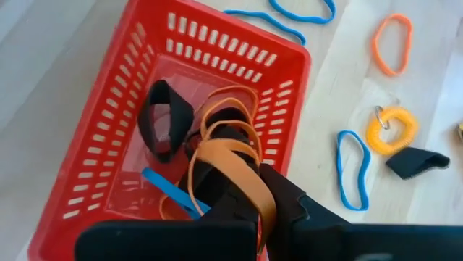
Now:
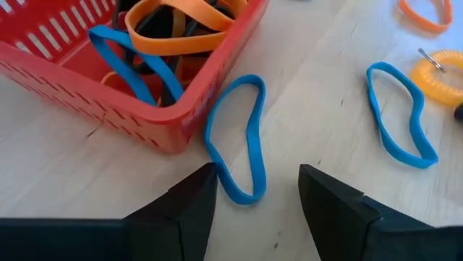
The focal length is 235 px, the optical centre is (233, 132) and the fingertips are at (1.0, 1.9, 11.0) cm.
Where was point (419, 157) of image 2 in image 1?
[359, 208]
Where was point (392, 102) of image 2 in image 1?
[350, 159]
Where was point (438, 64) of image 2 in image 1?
[382, 124]
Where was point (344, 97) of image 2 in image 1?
[321, 161]
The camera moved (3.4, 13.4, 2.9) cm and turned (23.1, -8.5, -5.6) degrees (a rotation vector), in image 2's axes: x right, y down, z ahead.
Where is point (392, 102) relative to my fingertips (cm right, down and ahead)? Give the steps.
Match in image 1: (350, 159)
Lens distortion: small
With the camera's turn undone = (350, 159) rotated by (-23.1, 8.5, 5.6) degrees = (413, 292)
Parallax in y = 292 − 102 = 190 px
Pixels from centre = 292 − 132 = 160 px
Depth = (focal length × move down − pixels from centre × move ahead) / parallax = (235 × 13.4 − 160 × 2.9) / 190 = (3149 − 464) / 190 = 2685 / 190 = 14.1 cm
Right of the camera = (x − centre x) × depth / focal length = (392 − 233) × 14.1 / 235 = 9.5 cm
Down from the camera = (y − centre y) × depth / focal length = (102 − 132) × 14.1 / 235 = -1.8 cm
Offset = (right, down, depth) − fingertips = (9.5, -1.8, 14.1) − (1.0, 1.9, 11.0) = (8.5, -3.7, 3.1) cm
If I closed now, would that point be between the fingertips? no
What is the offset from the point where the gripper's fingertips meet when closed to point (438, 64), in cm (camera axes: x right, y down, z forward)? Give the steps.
Match in image 1: (382, 124)
Lens distortion: small
With the camera's turn undone = (382, 124) rotated by (-23.1, 8.5, 5.6) degrees = (449, 249)
Parallax in y = 249 − 64 = 185 px
Pixels from centre = 249 − 132 = 117 px
Depth = (focal length × move down − pixels from centre × move ahead) / parallax = (235 × 13.4 − 117 × 2.9) / 185 = (3149 − 339.3) / 185 = 2809.7 / 185 = 15.2 cm
Right of the camera ≈ 13.4 cm
Down from the camera ≈ -4.5 cm
Offset = (right, down, depth) − fingertips = (13.4, -4.5, 15.2) − (1.0, 1.9, 11.0) = (12.4, -6.4, 4.2) cm
If I closed now, would that point be between the fingertips? no
